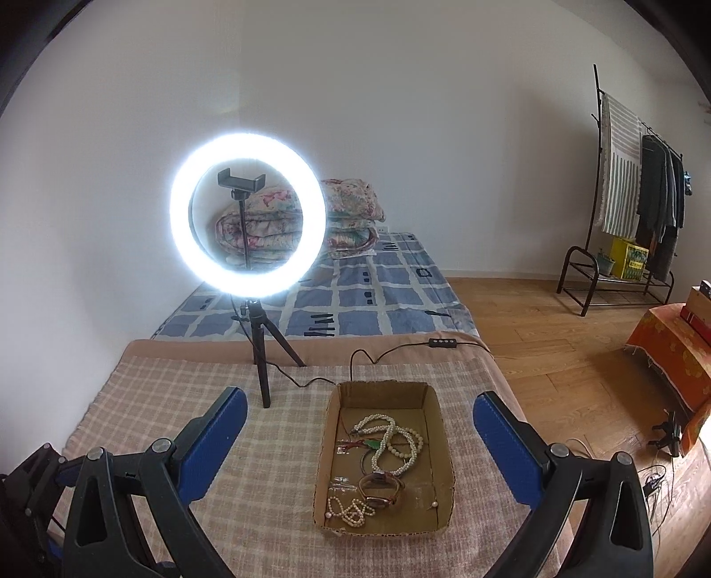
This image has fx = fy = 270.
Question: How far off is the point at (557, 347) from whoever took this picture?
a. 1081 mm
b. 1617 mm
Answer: a

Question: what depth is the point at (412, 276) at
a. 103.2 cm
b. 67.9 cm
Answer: a

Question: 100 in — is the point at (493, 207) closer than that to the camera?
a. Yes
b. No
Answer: a

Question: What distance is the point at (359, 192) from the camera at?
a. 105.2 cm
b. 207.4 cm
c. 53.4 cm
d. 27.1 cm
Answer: a

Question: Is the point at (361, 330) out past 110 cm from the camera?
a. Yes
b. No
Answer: b

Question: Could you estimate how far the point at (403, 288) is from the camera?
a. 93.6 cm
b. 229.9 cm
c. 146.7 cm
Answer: a

